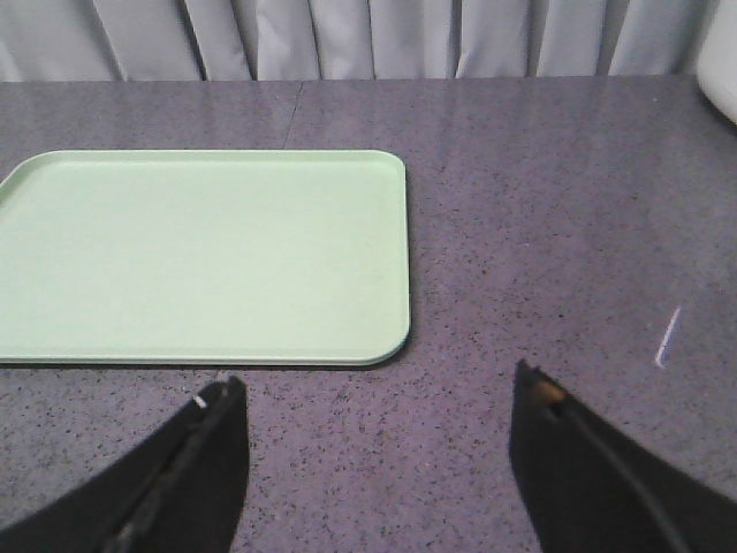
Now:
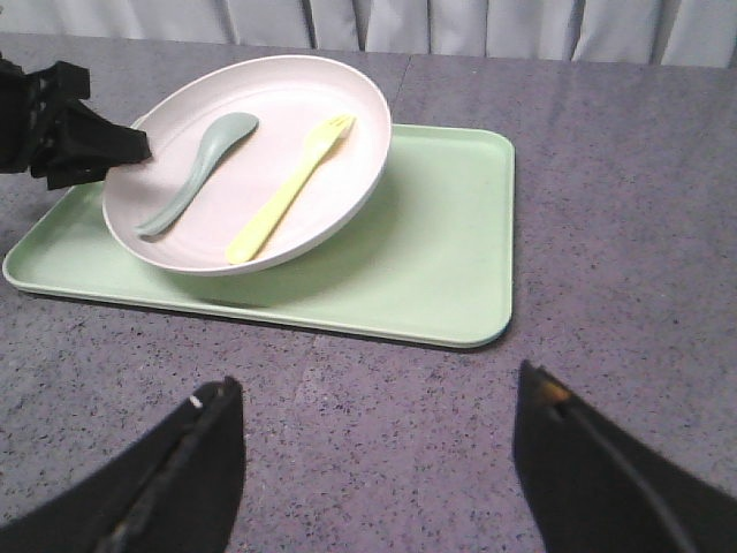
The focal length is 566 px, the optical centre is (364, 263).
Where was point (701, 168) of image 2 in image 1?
[576, 170]
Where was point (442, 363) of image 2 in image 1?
[347, 383]
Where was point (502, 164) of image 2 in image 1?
[394, 181]
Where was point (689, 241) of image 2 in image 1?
[568, 239]
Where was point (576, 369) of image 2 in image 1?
[474, 372]
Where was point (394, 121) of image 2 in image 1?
[290, 148]
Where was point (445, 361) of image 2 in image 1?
[349, 380]
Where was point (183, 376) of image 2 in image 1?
[78, 432]
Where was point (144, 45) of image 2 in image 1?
[23, 88]
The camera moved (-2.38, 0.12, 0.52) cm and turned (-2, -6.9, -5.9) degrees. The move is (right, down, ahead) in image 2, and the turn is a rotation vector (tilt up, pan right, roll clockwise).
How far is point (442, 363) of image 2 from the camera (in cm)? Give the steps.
Same point in image 1: (347, 383)
Lens distortion: small
With the camera's turn undone = (347, 383) rotated by (2, 6.9, 5.9) degrees = (404, 364)
Disparity in x = 404 − 442 = -38 px
Pixels from centre = 404 − 364 = 40 px
Depth = (focal length × move right − pixels from centre × move ahead) ÷ disparity = (566 × (-2.38) − 40 × 0.52) ÷ (-38) = (-1347.08 − 20.8) ÷ (-38) = -1367.88 ÷ (-38) = 36.0 cm
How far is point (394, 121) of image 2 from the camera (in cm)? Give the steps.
Same point in image 1: (290, 148)
Lens distortion: small
With the camera's turn undone = (290, 148) rotated by (2, 6.9, 5.9) degrees = (371, 125)
Disparity in x = 371 − 394 = -23 px
Pixels from centre = 371 − 364 = 7 px
Depth = (focal length × move right − pixels from centre × move ahead) ÷ disparity = (566 × (-2.38) − 7 × 0.52) ÷ (-23) = (-1347.08 − 3.64) ÷ (-23) = -1350.72 ÷ (-23) = 58.7 cm
